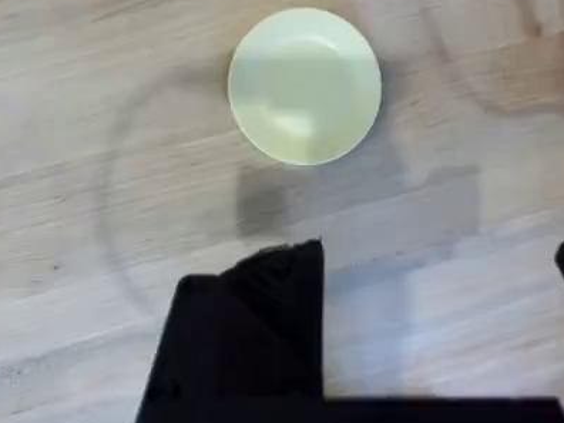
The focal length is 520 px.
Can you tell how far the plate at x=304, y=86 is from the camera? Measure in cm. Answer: Depth: 39.4 centimeters.
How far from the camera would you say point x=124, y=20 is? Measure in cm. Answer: It's about 38.9 centimeters away.
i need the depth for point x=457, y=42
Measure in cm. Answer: Its depth is about 39.3 centimeters.
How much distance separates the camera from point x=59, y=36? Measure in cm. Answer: Maybe 39.1 centimeters.
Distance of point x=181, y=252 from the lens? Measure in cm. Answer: It's 41.8 centimeters away.
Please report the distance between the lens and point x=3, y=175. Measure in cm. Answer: Roughly 40.7 centimeters.
